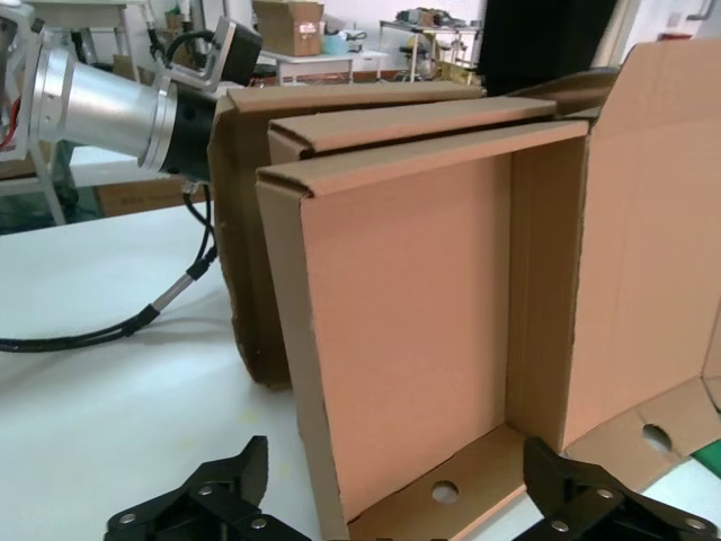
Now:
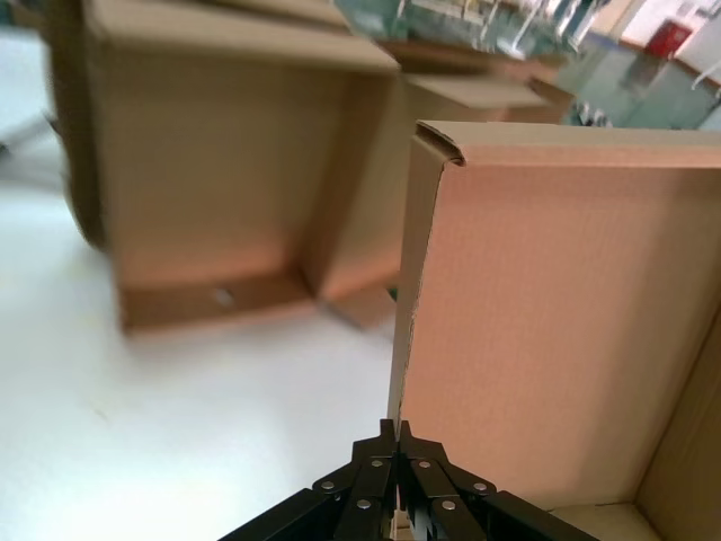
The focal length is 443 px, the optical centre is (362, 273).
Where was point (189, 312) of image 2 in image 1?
hidden
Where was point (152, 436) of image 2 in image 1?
out of view
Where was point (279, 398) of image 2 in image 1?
[513, 508]
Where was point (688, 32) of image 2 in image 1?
[690, 36]
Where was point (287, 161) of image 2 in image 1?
hidden
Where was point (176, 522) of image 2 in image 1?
out of view
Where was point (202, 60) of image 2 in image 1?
hidden
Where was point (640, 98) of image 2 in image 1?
hidden
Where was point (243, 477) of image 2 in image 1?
out of view
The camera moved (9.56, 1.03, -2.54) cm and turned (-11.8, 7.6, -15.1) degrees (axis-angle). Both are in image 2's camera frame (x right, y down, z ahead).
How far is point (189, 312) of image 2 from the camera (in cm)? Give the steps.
In image 1: hidden, so can't triangulate
Depth by eye ≈ 39.1 cm
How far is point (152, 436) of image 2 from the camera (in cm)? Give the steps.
In image 1: out of view, so can't triangulate
Depth by eye ≈ 31.8 cm
